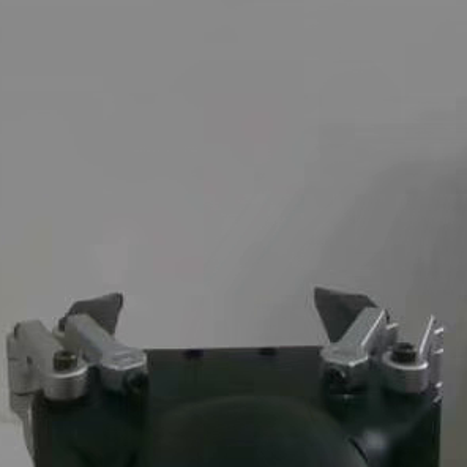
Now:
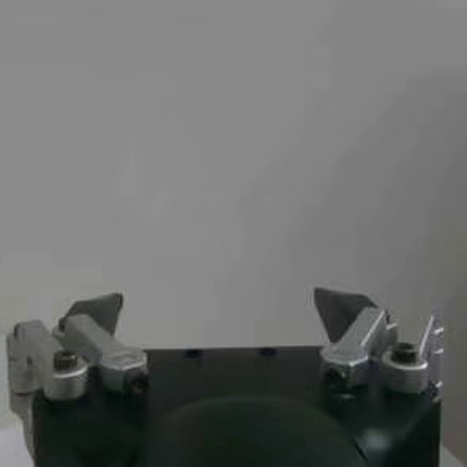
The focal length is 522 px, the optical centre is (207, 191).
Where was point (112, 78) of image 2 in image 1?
[107, 173]
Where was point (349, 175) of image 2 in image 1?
[331, 258]
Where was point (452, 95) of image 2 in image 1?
[425, 180]
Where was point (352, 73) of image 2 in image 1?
[330, 163]
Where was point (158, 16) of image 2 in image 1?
[149, 117]
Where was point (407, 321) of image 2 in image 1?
hidden
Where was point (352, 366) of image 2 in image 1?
on the gripper
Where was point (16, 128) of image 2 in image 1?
[17, 221]
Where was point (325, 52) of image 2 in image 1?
[304, 145]
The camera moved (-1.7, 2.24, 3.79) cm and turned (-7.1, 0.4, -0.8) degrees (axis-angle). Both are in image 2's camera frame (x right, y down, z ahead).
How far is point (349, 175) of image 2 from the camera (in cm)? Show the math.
Match in image 1: (331, 258)
Lens distortion: small
With the camera's turn undone = (331, 258) rotated by (7.1, -0.4, 0.8) degrees = (326, 195)
Shift in x = 326 - 349 = -23 px
Pixels from centre = 326 - 207 = 119 px
Depth = (focal length * move right - pixels from centre * move ahead) / shift = (522 * (-1.7) - 119 * 3.79) / (-23) = (-887.4 - 451.01) / (-23) = -1338.41 / (-23) = 58.2 cm
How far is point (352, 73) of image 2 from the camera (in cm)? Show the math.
Match in image 1: (330, 163)
Lens distortion: small
With the camera's turn undone = (330, 163) rotated by (7.1, -0.4, 0.8) degrees = (329, 99)
Shift in y = 99 - 73 = 26 px
Pixels from centre = 99 - 191 = -92 px
Depth = (focal length * move down - pixels from centre * move ahead) / shift = (522 * 2.24 - (-92) * 3.79) / 26 = (1169.28 - (-348.68)) / 26 = 1517.96 / 26 = 58.4 cm
